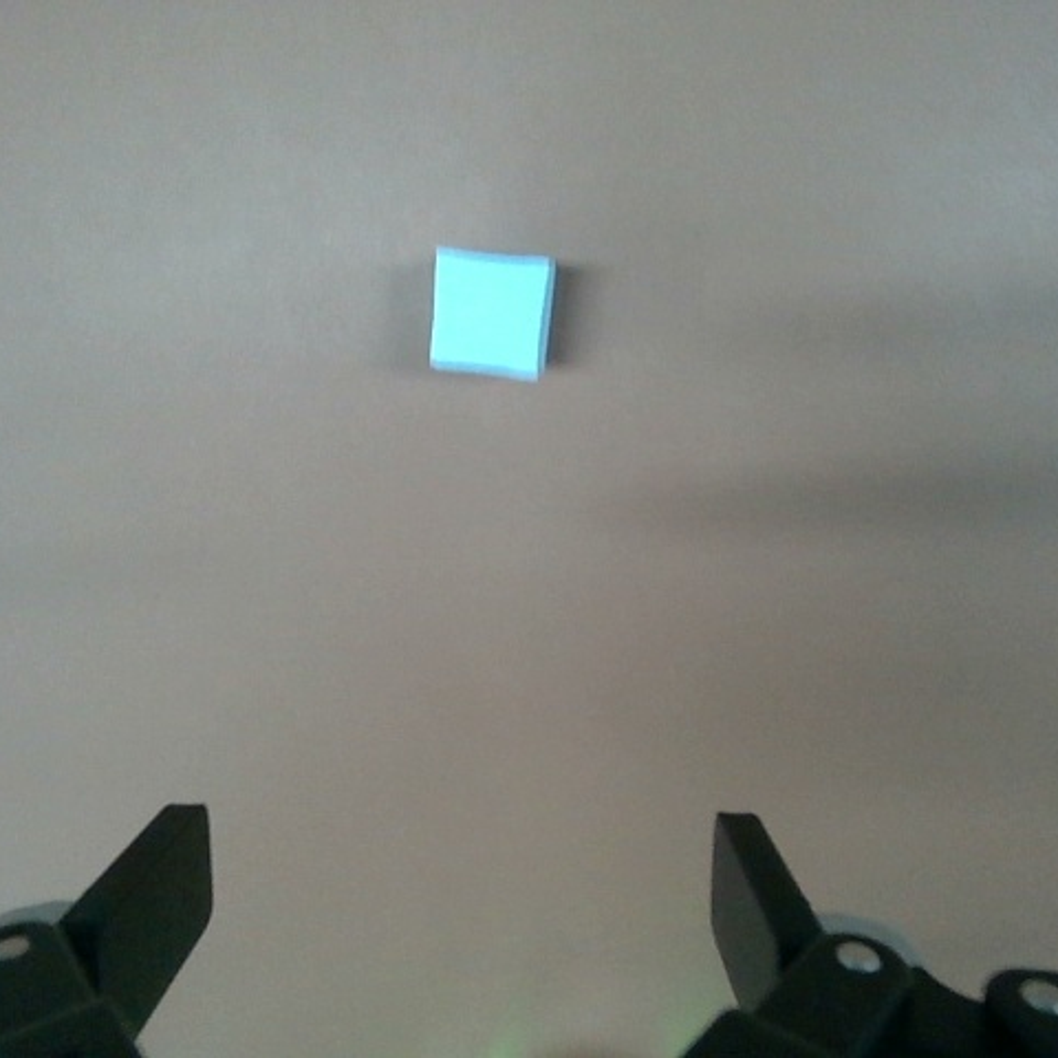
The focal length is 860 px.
Along the camera's viewing axis, the blue block seen at (492,314) is 46.2 centimeters out.
Edge to edge, the blue block seen at (492,314) spans 6.2 centimeters.
